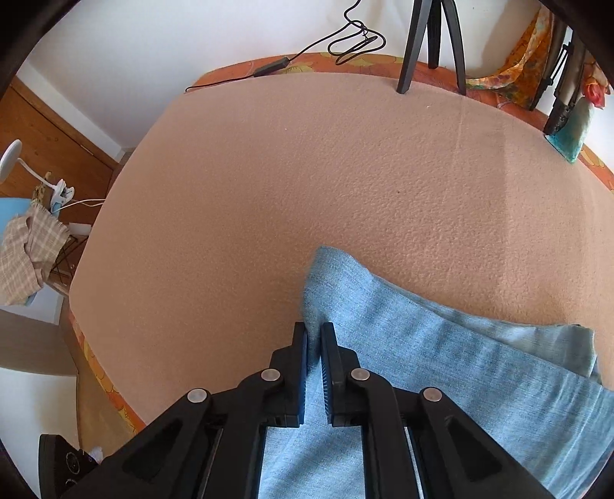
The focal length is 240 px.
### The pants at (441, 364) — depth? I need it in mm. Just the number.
118

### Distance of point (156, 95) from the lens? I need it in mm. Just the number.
512

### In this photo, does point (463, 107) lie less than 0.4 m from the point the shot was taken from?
yes

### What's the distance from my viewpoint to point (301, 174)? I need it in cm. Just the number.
20.1

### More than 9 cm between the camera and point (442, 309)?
yes

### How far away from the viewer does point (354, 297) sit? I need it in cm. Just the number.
13.8

